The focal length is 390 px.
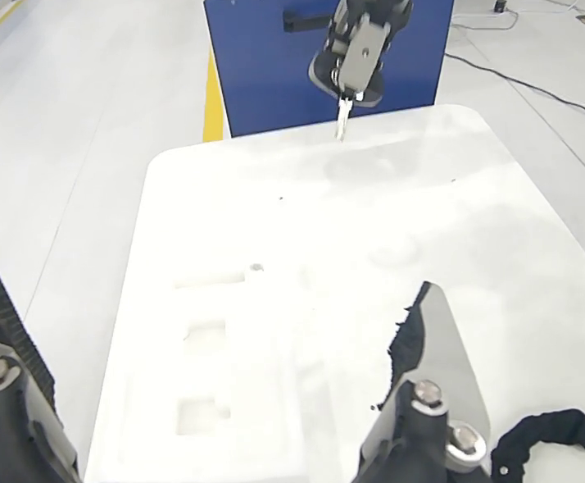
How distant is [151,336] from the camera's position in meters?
0.439

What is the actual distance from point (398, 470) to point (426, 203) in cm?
56.8

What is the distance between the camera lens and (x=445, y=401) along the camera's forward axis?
0.089 meters

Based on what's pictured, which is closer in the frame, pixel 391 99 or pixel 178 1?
pixel 391 99

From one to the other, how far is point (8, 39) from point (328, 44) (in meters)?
4.210

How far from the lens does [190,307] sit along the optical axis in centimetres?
46.9

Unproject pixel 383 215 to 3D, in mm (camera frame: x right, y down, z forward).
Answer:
(127, -37, 599)

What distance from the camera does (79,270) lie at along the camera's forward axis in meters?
1.356

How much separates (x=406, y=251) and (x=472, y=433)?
1.560 feet

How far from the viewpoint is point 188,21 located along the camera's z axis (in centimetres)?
281.2

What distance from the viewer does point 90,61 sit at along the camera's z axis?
8.535 feet

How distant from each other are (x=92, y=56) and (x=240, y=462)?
122.14 inches

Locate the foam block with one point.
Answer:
(204, 382)

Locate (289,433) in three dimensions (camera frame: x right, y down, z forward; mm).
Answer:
(-1, 177, 358)

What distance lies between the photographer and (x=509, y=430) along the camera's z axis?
390 mm

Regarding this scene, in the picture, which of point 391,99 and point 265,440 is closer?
point 265,440

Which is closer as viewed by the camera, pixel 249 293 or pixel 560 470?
pixel 560 470

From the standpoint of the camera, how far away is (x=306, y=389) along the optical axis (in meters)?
0.424
